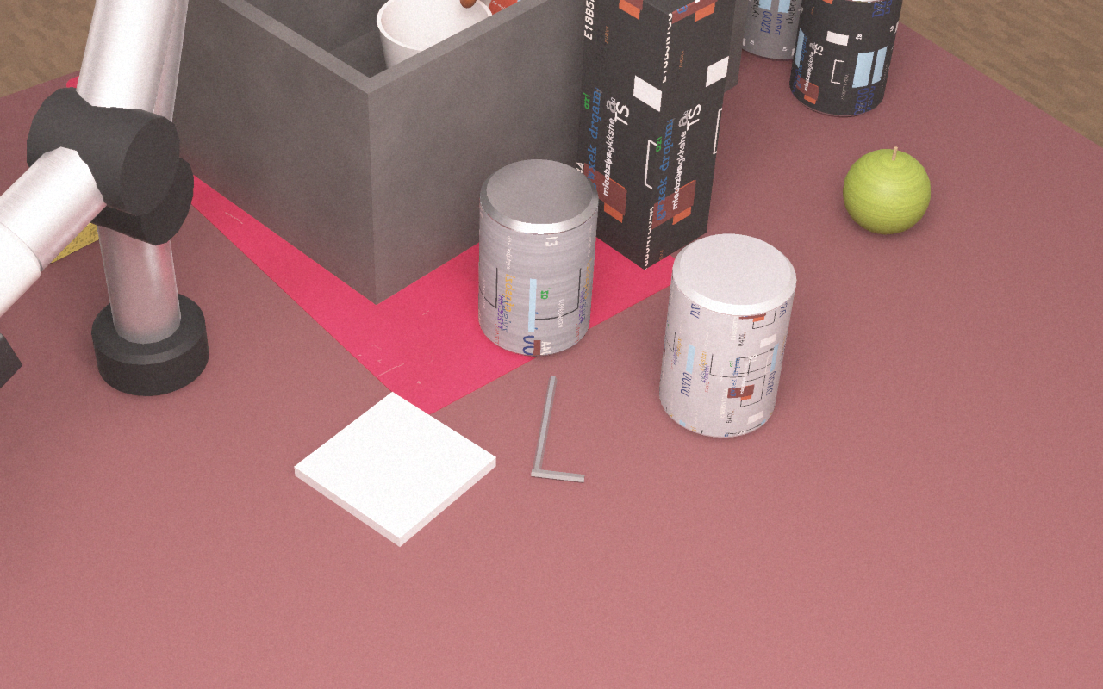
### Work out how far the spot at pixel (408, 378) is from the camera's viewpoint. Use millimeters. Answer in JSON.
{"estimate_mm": 1126}

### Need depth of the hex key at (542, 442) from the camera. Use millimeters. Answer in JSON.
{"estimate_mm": 1083}

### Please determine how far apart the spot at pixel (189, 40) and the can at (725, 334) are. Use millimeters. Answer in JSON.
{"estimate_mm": 426}

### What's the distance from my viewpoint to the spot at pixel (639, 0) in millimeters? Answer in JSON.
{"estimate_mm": 1088}

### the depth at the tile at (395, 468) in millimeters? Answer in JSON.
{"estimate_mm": 1058}

